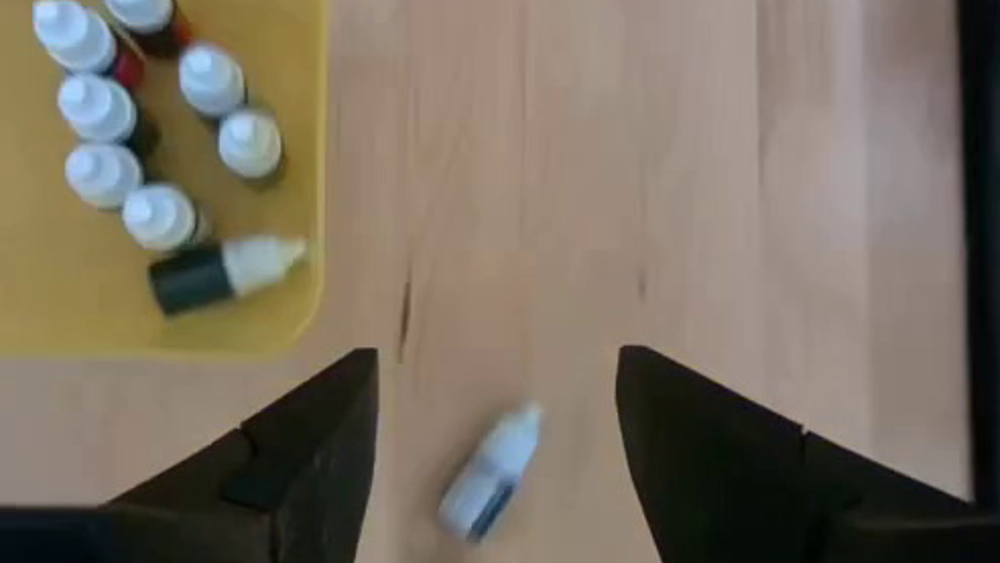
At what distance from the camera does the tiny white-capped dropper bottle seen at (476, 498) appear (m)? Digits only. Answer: 0.216
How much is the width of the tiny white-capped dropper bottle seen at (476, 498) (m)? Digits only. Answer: 0.017
